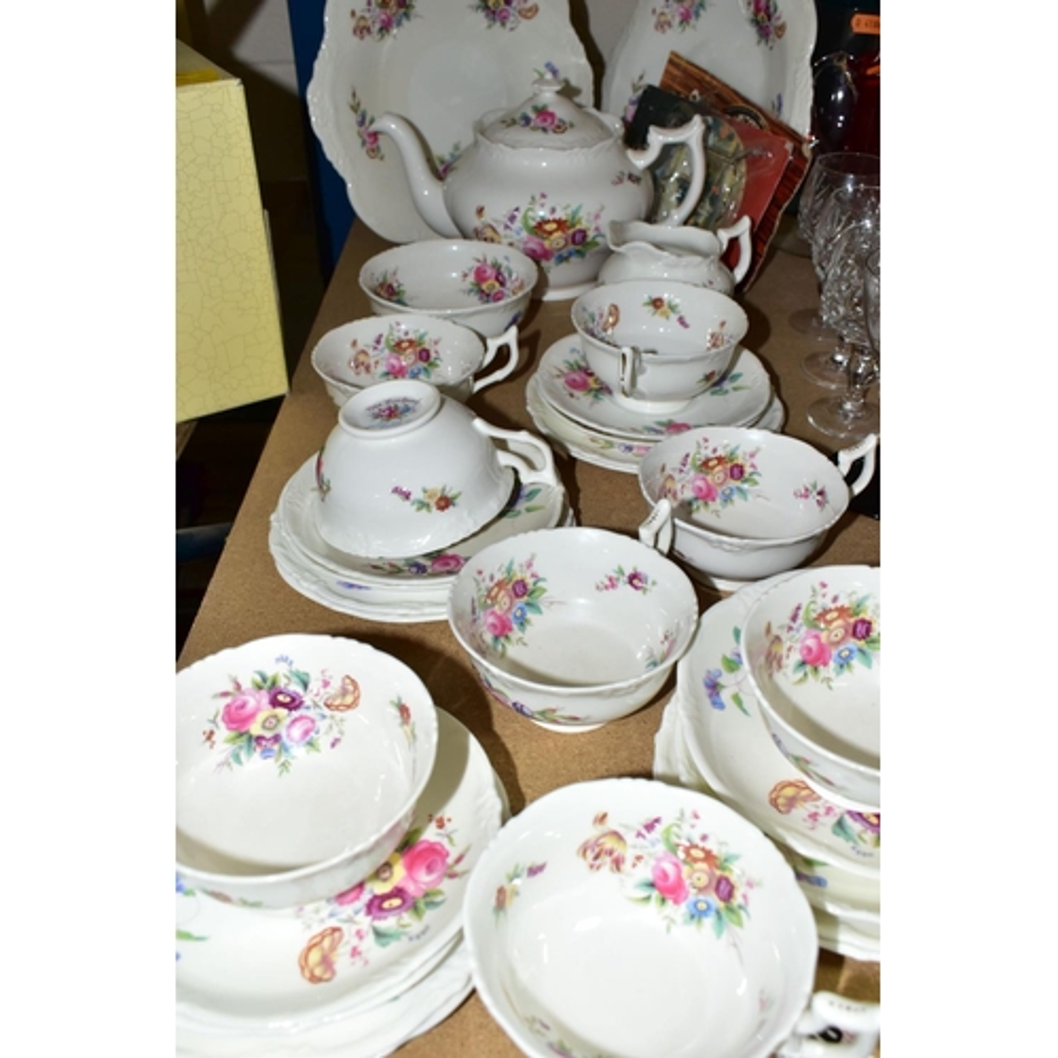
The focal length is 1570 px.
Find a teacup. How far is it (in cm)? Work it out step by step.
Location: (415, 472)
Opposite edges: (318, 487), (551, 451)
Size in pixels = sqrt((551 - 318)^2 + (487 - 451)^2) = 236 px
Physical size: about 11.4 cm
Distance from the camera = focal length * physical size / size in pixels = 1570 * 11.4 / 236 = 75.8 cm
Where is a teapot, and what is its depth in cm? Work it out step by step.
Location: (544, 183)
Opposite edges: (409, 178), (701, 187)
Size in pixels = sqrt((701 - 409)^2 + (187 - 178)^2) = 292 px
Physical size: about 18.5 cm
Distance from the camera = focal length * physical size / size in pixels = 1570 * 18.5 / 292 = 99.5 cm
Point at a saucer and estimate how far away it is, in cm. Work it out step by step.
Location: (345, 925)
Opposite edges: (189, 1023), (502, 807)
Size in pixels = sqrt((502 - 189)^2 + (1023 - 807)^2) = 380 px
Physical size: about 14.3 cm
Distance from the camera = focal length * physical size / size in pixels = 1570 * 14.3 / 380 = 59.1 cm
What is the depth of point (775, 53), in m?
1.054
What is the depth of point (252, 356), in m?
0.919
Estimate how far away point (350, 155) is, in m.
1.090
